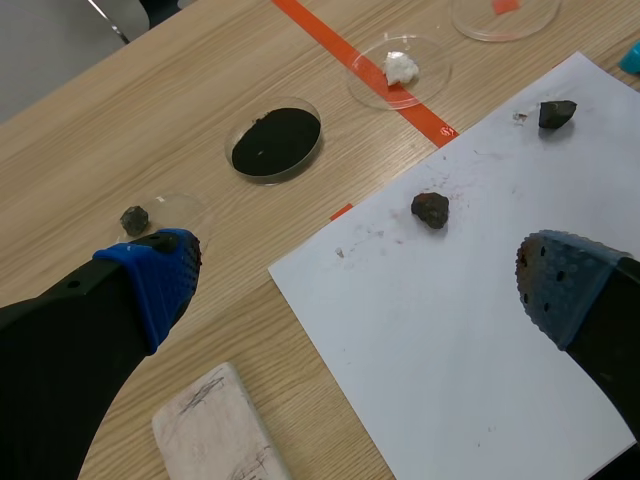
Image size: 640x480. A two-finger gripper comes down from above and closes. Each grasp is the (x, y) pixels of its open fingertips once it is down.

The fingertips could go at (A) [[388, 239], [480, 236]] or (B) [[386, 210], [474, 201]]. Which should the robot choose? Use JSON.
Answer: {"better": "B", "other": "slips"}

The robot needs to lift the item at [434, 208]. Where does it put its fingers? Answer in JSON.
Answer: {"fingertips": [[427, 177], [442, 254]]}

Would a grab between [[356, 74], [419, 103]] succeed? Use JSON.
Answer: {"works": false, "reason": "slips"}

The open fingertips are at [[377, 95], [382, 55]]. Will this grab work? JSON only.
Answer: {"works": false, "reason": "slips"}

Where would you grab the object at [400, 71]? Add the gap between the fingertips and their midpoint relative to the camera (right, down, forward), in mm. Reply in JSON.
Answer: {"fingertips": [[374, 75], [429, 66]], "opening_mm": 48, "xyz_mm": [70, -157, 349]}

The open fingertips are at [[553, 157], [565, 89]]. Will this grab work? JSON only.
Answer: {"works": true}

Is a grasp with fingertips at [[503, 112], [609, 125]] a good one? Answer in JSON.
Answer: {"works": true}

